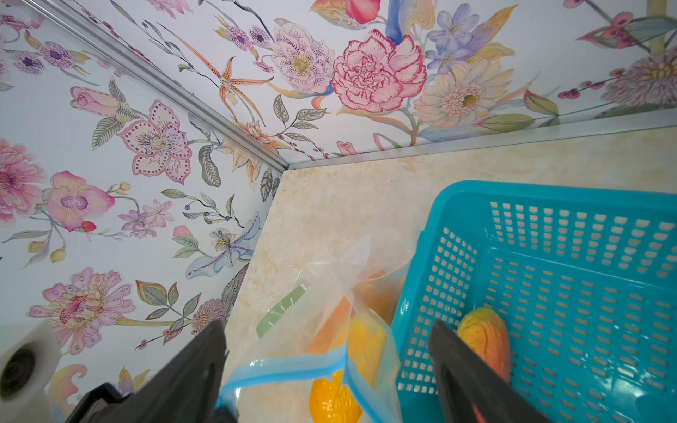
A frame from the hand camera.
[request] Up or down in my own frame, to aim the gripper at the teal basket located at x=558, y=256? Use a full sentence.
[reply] To aim directly at the teal basket located at x=558, y=256, the end effector must shift, in its own frame, down.
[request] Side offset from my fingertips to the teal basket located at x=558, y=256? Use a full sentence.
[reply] With respect to the gripper tips, the lateral displacement of the teal basket is 24.2 cm right.
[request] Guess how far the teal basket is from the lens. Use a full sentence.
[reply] The teal basket has a depth from the camera of 25.3 cm.
